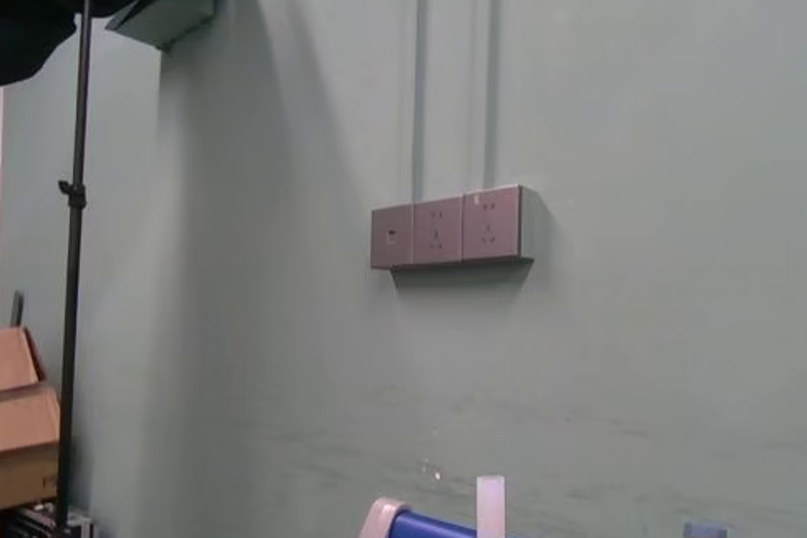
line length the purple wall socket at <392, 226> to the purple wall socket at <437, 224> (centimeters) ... 8.5
